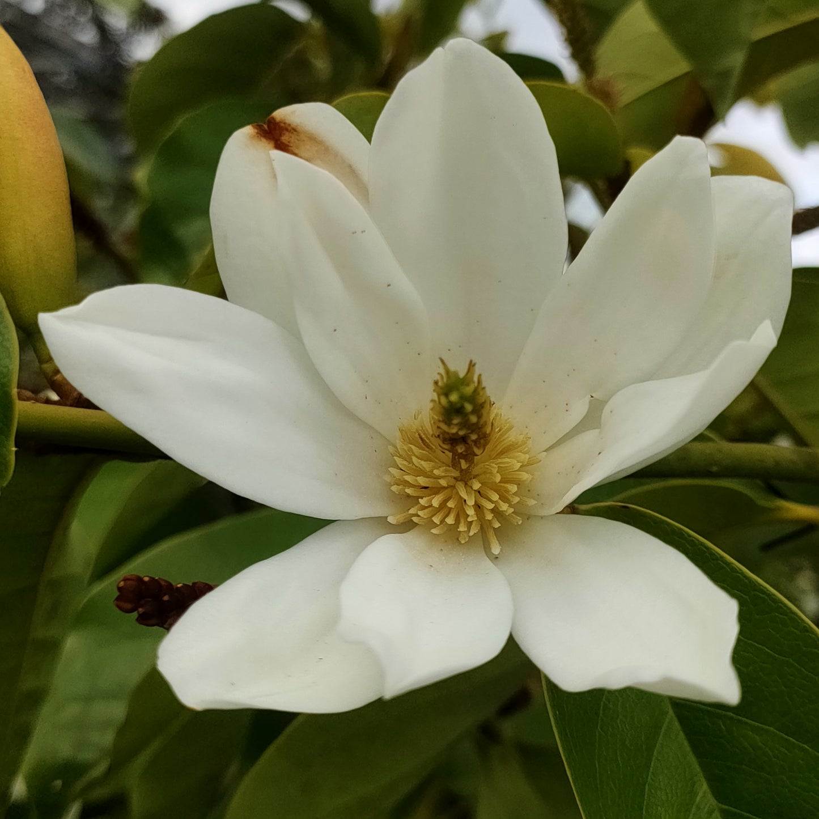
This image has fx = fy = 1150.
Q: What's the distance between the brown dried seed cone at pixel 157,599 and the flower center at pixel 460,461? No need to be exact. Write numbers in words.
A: Five centimetres.
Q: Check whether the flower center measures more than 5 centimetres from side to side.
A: No.
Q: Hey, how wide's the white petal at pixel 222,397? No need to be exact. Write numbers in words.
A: Two centimetres.
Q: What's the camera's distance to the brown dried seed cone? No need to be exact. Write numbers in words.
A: Sixteen centimetres.
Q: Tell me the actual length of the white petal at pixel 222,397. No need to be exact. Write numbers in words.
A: Six centimetres.
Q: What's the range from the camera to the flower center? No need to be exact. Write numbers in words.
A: Eighteen centimetres.
